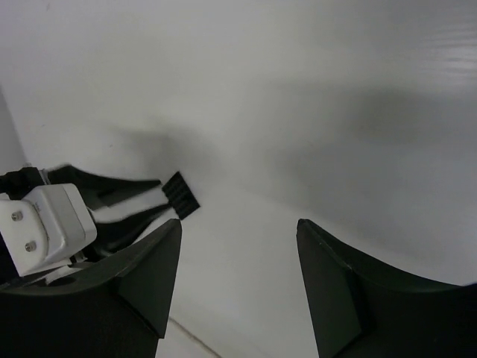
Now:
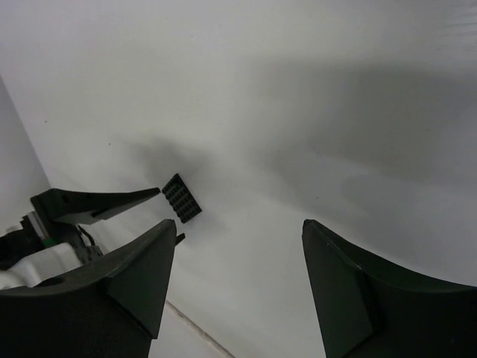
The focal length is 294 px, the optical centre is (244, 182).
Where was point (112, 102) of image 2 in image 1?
[119, 106]
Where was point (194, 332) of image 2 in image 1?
[182, 335]
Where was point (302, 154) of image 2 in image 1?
[296, 149]
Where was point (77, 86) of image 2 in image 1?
[84, 91]
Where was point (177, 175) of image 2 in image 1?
[177, 173]
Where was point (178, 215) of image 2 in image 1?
[176, 211]
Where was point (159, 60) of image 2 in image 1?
[170, 68]
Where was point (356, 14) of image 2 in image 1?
[344, 33]
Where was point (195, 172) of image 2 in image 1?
[196, 170]
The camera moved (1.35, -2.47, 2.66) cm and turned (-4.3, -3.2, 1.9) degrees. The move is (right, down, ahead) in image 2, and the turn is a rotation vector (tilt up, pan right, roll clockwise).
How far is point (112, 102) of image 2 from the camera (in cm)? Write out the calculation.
Same point in image 1: (119, 106)
Lens distortion: small
With the camera's turn undone = (119, 106) rotated by (4.3, 3.2, -1.9) degrees = (133, 88)
Shift in x = 133 - 112 = 21 px
Pixels from centre = 133 - 244 = -111 px
Depth = (focal length * move right - pixels from centre * move ahead) / shift = (294 * 1.35 - (-111) * 2.66) / 21 = (396.9 - (-295.26)) / 21 = 692.16 / 21 = 33.0 cm
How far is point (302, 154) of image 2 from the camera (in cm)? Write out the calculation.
Same point in image 1: (296, 149)
Lens distortion: small
With the camera's turn undone = (296, 149) rotated by (4.3, 3.2, -1.9) degrees = (312, 124)
Shift in y = 124 - 154 = -30 px
Pixels from centre = 124 - 182 = -58 px
Depth = (focal length * move down - pixels from centre * move ahead) / shift = (294 * (-2.47) - (-58) * 2.66) / (-30) = (-726.18 - (-154.28)) / (-30) = -571.9 / (-30) = 19.1 cm
